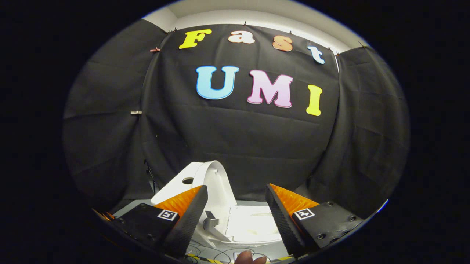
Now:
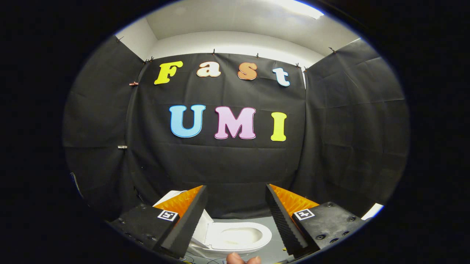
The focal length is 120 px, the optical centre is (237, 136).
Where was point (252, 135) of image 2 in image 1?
[288, 104]
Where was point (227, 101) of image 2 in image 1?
[263, 66]
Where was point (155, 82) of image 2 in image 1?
[180, 46]
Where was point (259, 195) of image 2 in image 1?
[284, 175]
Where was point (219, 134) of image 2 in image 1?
[253, 98]
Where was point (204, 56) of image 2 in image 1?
[235, 26]
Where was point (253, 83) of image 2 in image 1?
[289, 54]
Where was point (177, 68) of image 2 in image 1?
[206, 34]
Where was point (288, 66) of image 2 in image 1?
[321, 48]
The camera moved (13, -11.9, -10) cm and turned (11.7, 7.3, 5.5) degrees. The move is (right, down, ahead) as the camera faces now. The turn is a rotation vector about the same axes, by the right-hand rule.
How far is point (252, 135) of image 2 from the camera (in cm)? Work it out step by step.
Same point in image 1: (288, 104)
Lens distortion: too large to triangulate
Depth by eye ≈ 103.2 cm
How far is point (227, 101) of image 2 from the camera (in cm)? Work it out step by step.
Same point in image 1: (263, 66)
Lens distortion: too large to triangulate
Depth by eye ≈ 102.6 cm
